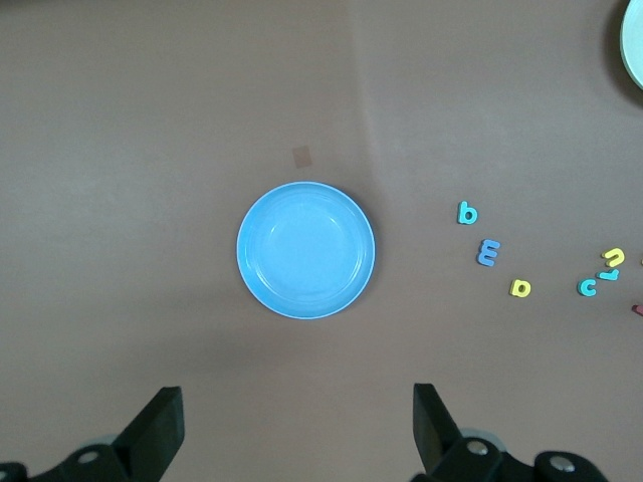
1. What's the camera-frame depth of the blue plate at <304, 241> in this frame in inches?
23 in
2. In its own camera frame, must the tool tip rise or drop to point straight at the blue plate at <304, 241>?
up
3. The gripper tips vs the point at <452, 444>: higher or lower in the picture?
higher
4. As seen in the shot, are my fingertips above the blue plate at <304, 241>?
no
